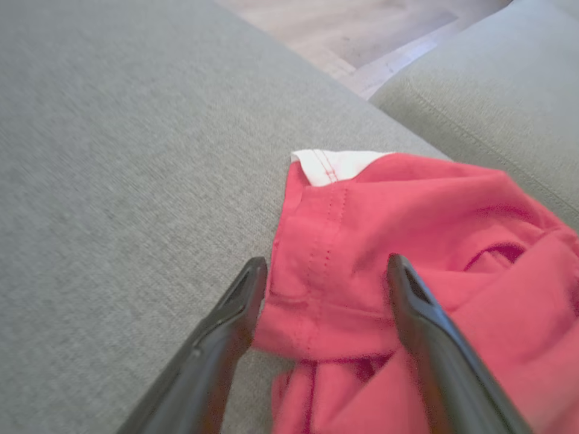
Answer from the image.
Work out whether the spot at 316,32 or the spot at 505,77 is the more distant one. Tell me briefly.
The spot at 316,32 is further away.
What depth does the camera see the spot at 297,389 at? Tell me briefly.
Estimated at 9.4 cm.
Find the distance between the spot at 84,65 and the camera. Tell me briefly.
21.0 cm or so.
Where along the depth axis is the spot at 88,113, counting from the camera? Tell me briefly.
That's 18.4 cm.
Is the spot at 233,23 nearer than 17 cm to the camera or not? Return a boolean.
False
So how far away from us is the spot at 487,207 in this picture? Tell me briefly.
That's 13.1 cm.
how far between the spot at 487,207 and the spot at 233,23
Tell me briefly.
Estimated: 30.1 cm.
